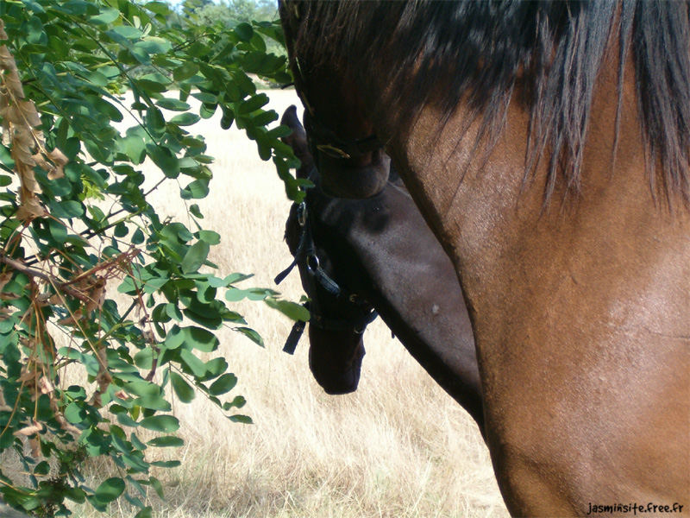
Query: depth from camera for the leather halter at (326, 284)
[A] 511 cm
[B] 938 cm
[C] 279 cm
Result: [C]
